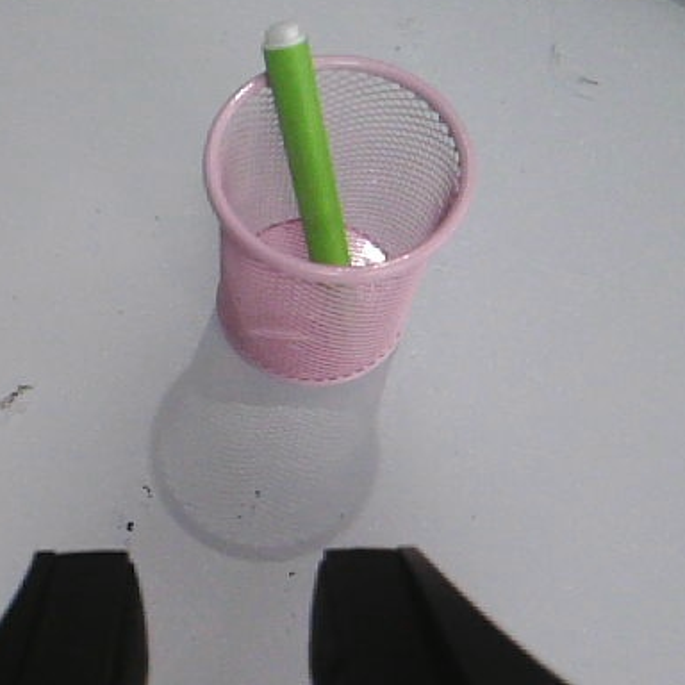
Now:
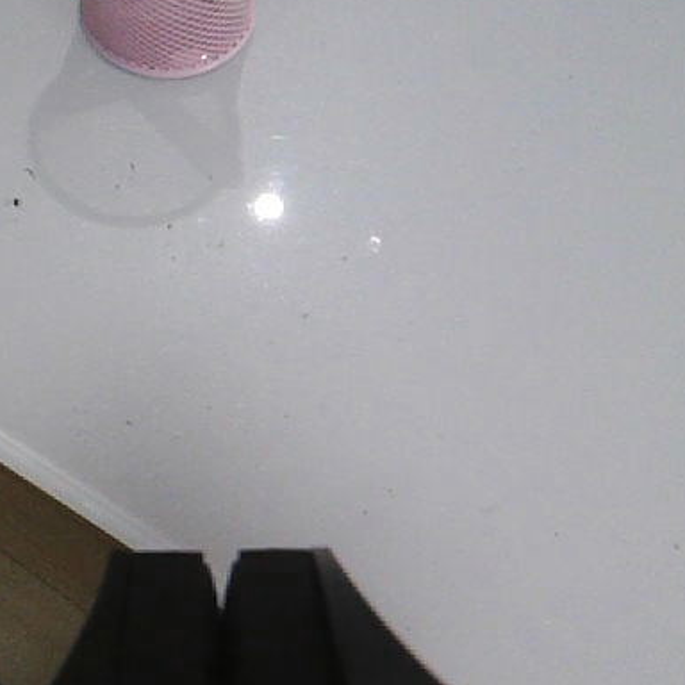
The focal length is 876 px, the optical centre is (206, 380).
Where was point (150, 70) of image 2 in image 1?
[287, 378]
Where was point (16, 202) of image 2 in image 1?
[130, 526]
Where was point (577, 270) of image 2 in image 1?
out of view
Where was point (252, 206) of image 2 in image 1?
hidden
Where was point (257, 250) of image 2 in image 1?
hidden
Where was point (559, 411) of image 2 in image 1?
out of view
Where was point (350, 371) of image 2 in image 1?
out of view
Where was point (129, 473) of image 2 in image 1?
out of view
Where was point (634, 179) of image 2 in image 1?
out of view
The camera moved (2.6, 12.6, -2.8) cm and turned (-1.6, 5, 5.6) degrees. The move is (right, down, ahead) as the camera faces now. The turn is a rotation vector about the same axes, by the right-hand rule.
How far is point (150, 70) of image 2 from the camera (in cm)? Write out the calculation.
Match in image 1: (287, 378)
Lens distortion: small
With the camera's turn undone = (287, 378) rotated by (1.6, -5, -5.6) degrees = (209, 349)
Shift in y = 349 - 70 = 279 px
Pixels from centre = 349 - 380 = -31 px
Depth = (focal length * move down - pixels from centre * move ahead) / shift = (876 * 12.6 - (-31) * (-2.8)) / 279 = (11037.6 - 86.8) / 279 = 10950.8 / 279 = 39.3 cm
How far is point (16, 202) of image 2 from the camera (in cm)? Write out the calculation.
Match in image 1: (130, 526)
Lens distortion: small
With the camera's turn undone = (130, 526) rotated by (1.6, -5, -5.6) degrees = (66, 513)
Shift in y = 513 - 202 = 311 px
Pixels from centre = 513 - 380 = 133 px
Depth = (focal length * move down - pixels from centre * move ahead) / shift = (876 * 12.6 - 133 * (-2.8)) / 311 = (11037.6 - (-372.4)) / 311 = 11410 / 311 = 36.7 cm
